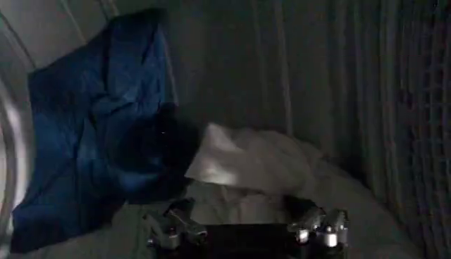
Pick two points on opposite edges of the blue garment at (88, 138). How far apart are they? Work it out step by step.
Real size ≈ 23.7 cm
Opposite edges: (64, 56), (111, 217)
Size in pixels = √((111 − 64)² + (217 − 56)²) = 168 px
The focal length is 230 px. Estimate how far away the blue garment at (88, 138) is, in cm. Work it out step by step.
Distance = focal length × real size ÷ size in pixels = 230 × 23.7 ÷ 168 = 32.4 cm
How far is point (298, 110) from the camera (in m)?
0.242
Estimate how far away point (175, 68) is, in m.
0.277
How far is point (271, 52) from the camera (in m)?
0.236
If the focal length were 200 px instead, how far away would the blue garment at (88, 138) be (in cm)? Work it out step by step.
Distance = focal length × real size ÷ size in pixels = 200 × 23.7 ÷ 168 = 28.2 cm
